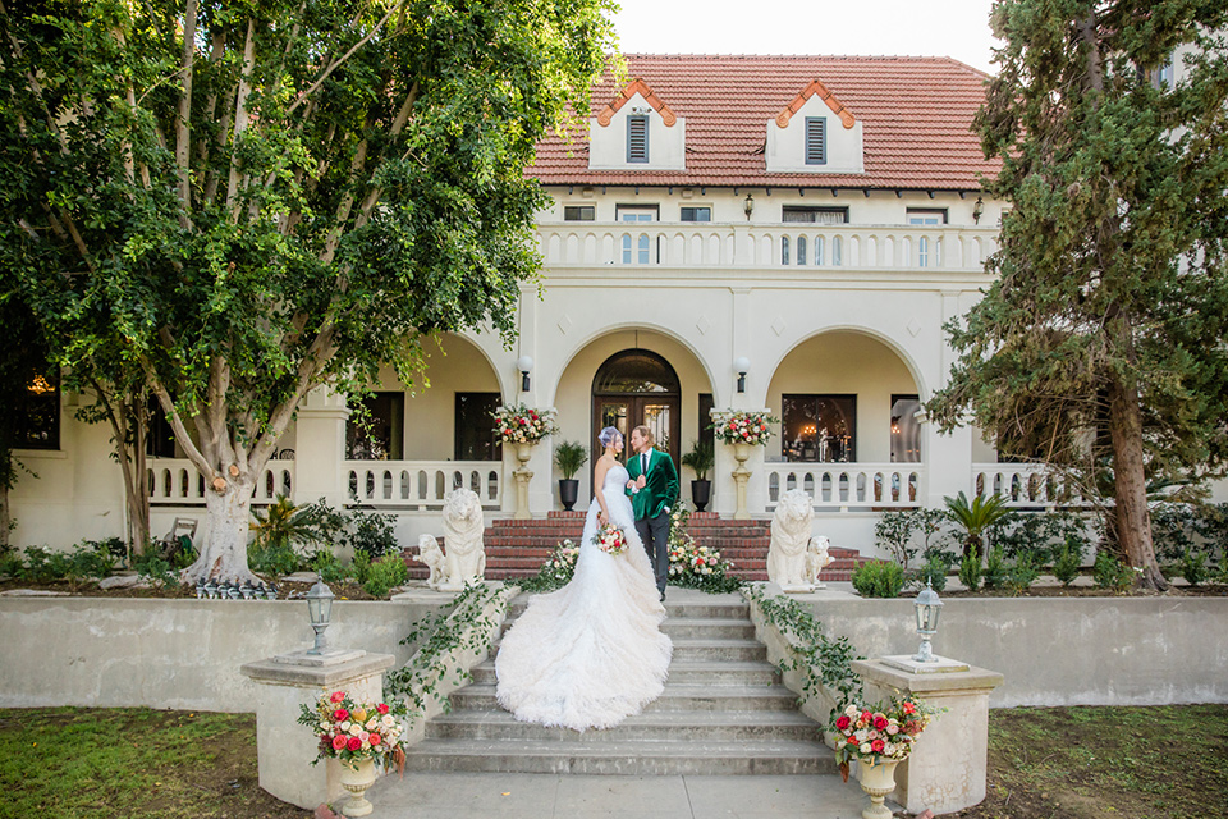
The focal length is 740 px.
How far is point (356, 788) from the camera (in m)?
4.91
